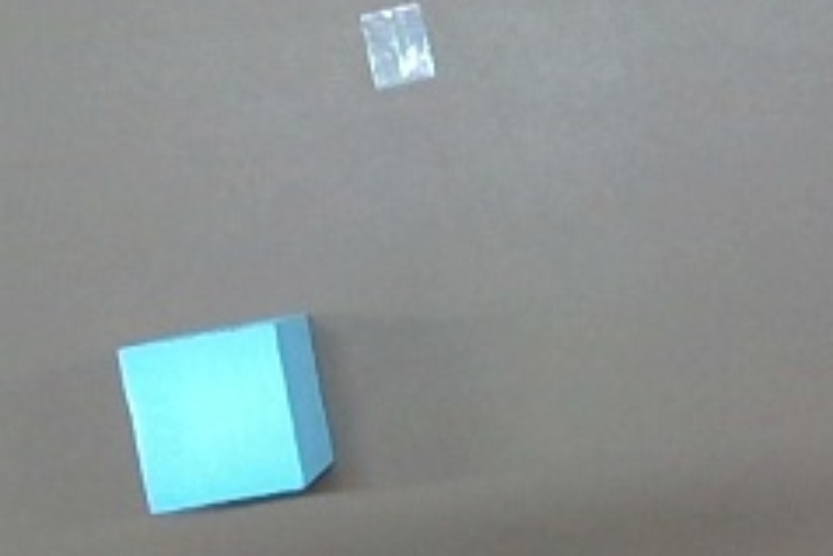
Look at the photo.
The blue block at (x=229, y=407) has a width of 6.9 centimetres.
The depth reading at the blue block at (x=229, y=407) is 48.2 centimetres.
